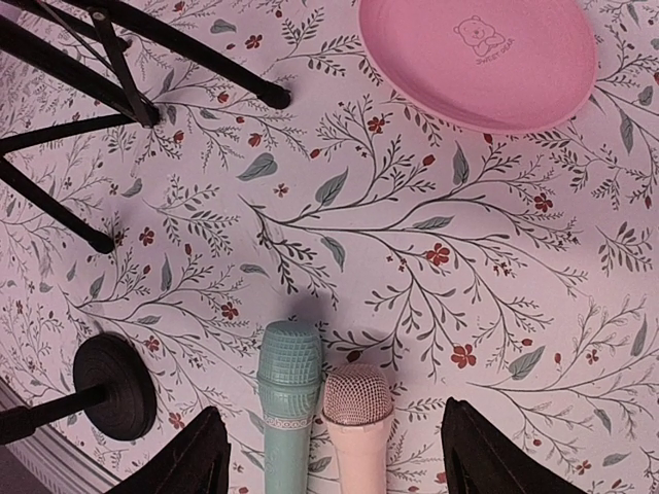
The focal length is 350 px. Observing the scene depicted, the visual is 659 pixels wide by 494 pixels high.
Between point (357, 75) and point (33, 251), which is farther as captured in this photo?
point (33, 251)

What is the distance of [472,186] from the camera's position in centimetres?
23.6

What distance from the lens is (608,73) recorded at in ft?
0.707

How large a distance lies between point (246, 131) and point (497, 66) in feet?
0.689

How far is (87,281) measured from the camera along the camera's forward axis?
296 millimetres

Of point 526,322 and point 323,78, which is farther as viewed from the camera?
point 323,78

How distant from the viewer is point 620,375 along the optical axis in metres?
0.202

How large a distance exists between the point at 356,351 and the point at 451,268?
0.294 ft

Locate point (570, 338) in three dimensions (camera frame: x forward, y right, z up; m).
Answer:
(0.214, 0.180, -0.070)

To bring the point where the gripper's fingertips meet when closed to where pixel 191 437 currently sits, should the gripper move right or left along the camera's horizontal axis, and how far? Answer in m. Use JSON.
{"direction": "left", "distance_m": 0.035}

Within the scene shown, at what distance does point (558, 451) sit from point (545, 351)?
0.092 meters

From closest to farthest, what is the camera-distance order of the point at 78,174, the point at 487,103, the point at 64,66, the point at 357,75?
the point at 64,66 → the point at 487,103 → the point at 357,75 → the point at 78,174

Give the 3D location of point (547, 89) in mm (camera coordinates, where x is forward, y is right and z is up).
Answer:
(220, 170, 122)

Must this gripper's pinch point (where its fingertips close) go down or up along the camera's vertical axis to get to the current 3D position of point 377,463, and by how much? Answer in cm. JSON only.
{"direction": "down", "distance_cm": 9.5}

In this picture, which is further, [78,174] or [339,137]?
[78,174]

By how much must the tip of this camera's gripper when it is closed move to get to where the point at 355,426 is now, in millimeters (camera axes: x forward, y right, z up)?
(100, 14, -58)

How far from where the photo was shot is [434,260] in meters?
0.238

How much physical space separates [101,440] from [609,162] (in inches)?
21.93

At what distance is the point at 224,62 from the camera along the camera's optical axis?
7.98 inches

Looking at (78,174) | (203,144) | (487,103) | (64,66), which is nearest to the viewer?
(64,66)

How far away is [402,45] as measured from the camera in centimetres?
24.5

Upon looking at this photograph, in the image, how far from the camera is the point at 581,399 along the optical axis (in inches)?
8.19

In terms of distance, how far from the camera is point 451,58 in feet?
0.784

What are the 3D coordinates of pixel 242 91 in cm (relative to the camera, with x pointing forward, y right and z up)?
(27.4, -7.6, 13.2)

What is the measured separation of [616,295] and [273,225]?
0.904ft

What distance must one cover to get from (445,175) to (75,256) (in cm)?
36.2

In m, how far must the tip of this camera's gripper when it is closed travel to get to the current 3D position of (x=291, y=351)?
0.120
